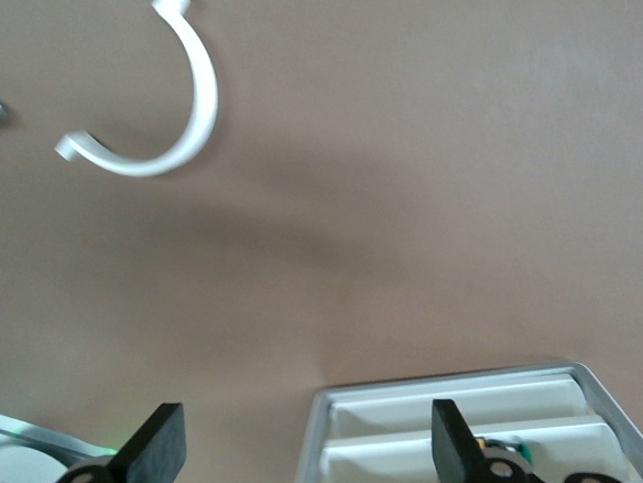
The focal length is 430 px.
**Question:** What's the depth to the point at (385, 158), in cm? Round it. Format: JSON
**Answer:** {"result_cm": 39}

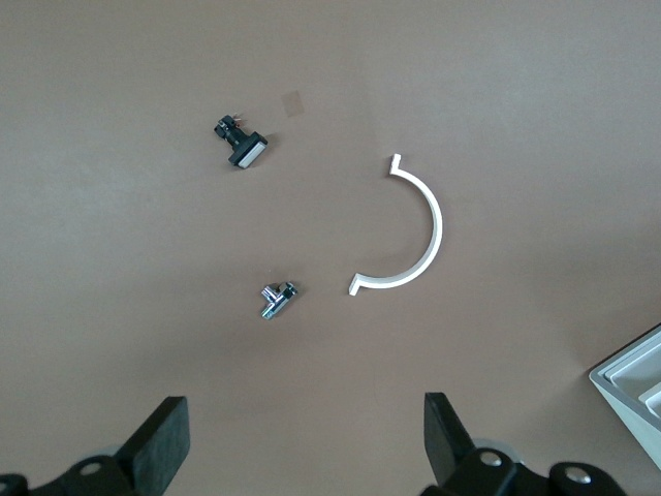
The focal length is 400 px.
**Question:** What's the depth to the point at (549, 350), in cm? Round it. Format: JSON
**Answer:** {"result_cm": 57}

